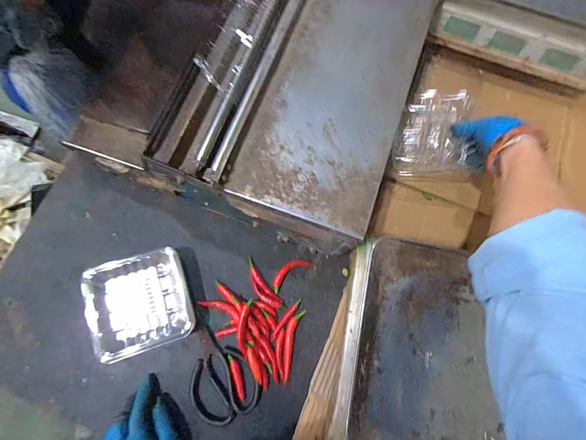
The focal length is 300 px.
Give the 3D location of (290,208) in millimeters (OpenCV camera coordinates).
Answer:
(-3, -14, 342)

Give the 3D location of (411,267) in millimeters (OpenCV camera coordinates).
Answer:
(147, 58, 376)

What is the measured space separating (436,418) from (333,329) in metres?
0.163

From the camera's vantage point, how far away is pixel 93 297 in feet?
1.404

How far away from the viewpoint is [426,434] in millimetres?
337

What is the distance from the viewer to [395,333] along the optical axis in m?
0.362

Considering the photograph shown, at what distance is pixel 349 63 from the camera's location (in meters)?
0.397

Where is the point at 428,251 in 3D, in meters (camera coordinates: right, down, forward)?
(0.169, 0.039, 0.379)

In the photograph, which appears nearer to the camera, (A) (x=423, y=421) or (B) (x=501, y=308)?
(B) (x=501, y=308)

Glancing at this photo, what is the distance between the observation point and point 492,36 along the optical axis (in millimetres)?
520

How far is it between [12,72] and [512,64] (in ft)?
2.723

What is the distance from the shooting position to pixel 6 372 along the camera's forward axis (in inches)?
16.89

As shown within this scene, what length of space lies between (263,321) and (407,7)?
48.8 cm

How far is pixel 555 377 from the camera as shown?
0.200m

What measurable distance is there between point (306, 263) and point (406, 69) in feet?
1.023

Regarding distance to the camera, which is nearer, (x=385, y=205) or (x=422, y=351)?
(x=422, y=351)

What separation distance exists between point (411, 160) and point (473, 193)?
11.8 cm

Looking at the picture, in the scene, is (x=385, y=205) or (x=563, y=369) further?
(x=385, y=205)

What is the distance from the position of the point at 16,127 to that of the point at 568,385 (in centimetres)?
199.3

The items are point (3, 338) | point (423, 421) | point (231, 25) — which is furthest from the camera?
point (3, 338)

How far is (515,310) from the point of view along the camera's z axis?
0.799ft

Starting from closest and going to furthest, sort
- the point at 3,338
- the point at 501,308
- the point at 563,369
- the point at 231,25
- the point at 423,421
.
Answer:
the point at 563,369 → the point at 501,308 → the point at 423,421 → the point at 231,25 → the point at 3,338

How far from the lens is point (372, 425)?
0.333m
